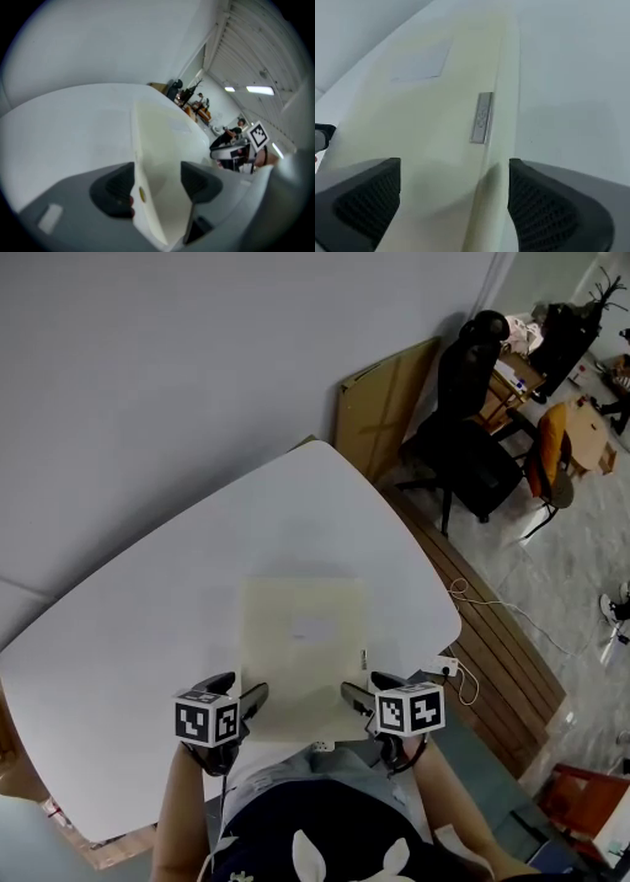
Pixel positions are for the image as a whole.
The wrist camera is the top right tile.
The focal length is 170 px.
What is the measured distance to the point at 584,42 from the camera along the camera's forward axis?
0.166m

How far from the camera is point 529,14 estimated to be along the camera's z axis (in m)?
0.221

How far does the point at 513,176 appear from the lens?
3.74 inches

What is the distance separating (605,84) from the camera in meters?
0.144

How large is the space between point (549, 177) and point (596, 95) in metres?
0.117

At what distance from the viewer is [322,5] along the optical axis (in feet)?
1.154

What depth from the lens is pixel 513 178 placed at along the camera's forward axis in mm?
95

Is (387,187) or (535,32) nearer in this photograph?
(387,187)

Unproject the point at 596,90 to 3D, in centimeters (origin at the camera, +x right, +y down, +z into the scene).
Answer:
(11.7, -2.7, 14.7)

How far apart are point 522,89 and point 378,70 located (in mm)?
164

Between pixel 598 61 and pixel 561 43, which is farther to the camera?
pixel 561 43

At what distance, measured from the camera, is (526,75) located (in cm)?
19.0

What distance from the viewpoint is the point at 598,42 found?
158 millimetres

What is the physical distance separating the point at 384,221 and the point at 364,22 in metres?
0.643

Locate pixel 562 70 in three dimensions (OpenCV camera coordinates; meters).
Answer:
(0.097, -0.053, 0.170)

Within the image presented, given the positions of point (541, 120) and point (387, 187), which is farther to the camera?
point (541, 120)

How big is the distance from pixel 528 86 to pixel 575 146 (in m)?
0.077
